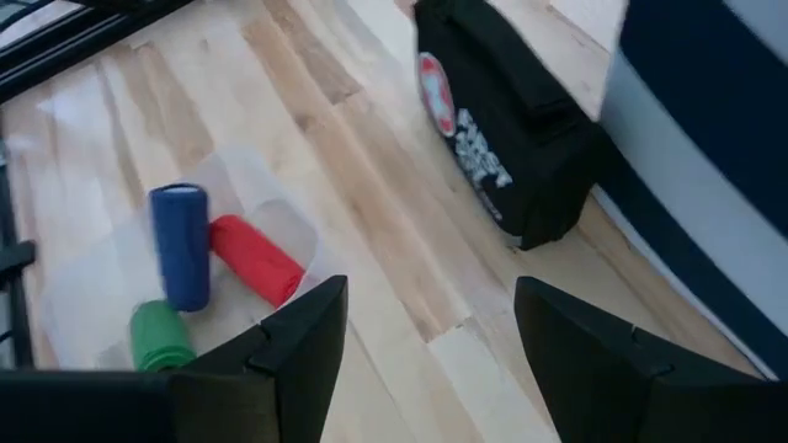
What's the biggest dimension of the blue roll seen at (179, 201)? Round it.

10 centimeters

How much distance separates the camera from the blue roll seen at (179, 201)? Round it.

30 centimeters

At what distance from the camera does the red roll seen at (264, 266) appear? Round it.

32 centimeters

